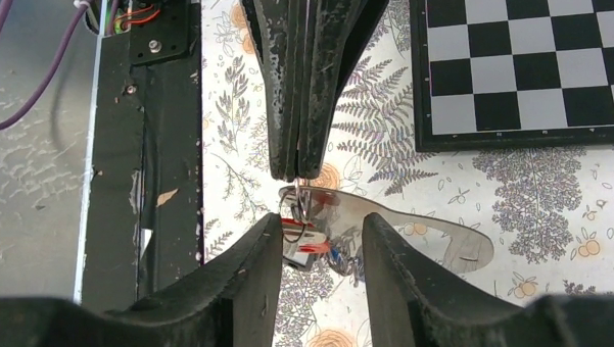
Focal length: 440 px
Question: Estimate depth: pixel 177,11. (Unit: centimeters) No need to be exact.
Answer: 50 centimeters.

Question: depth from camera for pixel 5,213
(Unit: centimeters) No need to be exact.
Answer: 48 centimeters.

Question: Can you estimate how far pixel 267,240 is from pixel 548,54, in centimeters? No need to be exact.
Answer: 35 centimeters.

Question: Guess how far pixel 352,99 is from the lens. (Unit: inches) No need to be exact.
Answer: 17 inches.

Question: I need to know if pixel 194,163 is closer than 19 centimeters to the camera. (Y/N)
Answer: N.

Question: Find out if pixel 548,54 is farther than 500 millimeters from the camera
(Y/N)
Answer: N.

